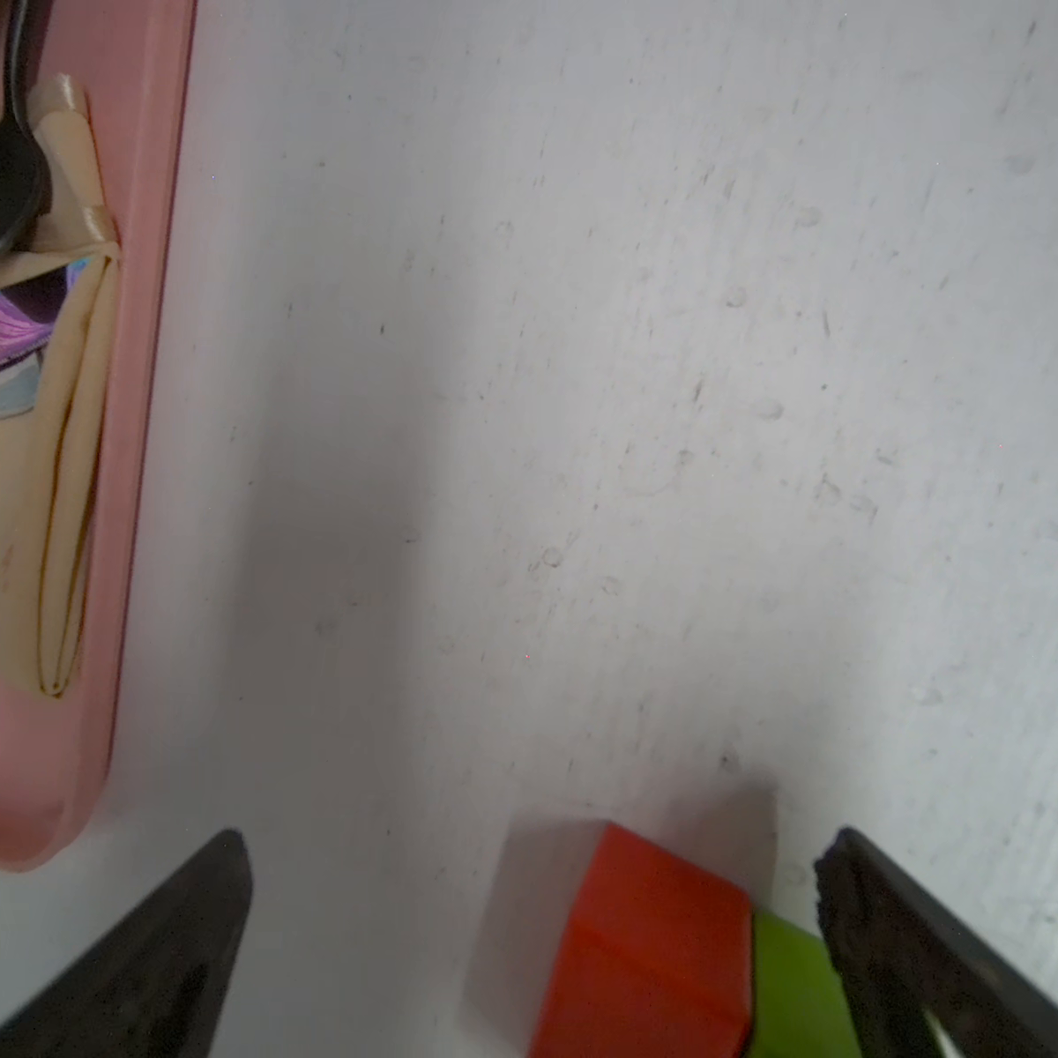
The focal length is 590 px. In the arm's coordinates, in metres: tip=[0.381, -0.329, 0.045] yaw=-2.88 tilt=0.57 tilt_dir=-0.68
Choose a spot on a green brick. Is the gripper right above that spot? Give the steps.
Green brick: pixel (790, 987)
Spot straight below the gripper: (586, 772)
Gap right in the image ≈ 0.039 m
Gap up in the image ≈ -0.019 m
Image right, in the arm's axes = (cos(yaw), sin(yaw)) = (cos(-2.88), sin(-2.88)) = (-0.966, -0.259)
Image up, in the arm's axes = (-sin(yaw), cos(yaw)) = (0.259, -0.966)
Move = gap right × image right + gap up × image up = 0.039 × (-0.966, -0.259) + (-0.019) × (0.259, -0.966) = (-0.043, 0.008) m
Target = tip + move = (0.381, -0.329) + (-0.043, 0.008) = (0.338, -0.321) m
Distance to move = √((-0.043)² + 0.008²) = 0.044 m
Lined up (within 0.02 m)? 0.044 ≥ 0.02, so no
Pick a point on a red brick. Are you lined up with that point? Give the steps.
Red brick: pixel (643, 943)
Spot straight below the gripper: (586, 772)
Gap right in the image ≈ 0.017 m
Gap up in the image ≈ -0.013 m
Image right, in the arm's axes = (cos(yaw), sin(yaw)) = (cos(-2.88), sin(-2.88)) = (-0.966, -0.259)
Image up, in the arm's axes = (-sin(yaw), cos(yaw)) = (0.259, -0.966)
Move = gap right × image right + gap up × image up = 0.017 × (-0.966, -0.259) + (-0.013) × (0.259, -0.966) = (-0.020, 0.008) m
Target = tip + move = (0.381, -0.329) + (-0.020, 0.008) = (0.361, -0.321) m
Distance to move = √((-0.020)² + 0.008²) = 0.022 m
Lined up (within 0.02 m)? 0.022 ≥ 0.02, so no
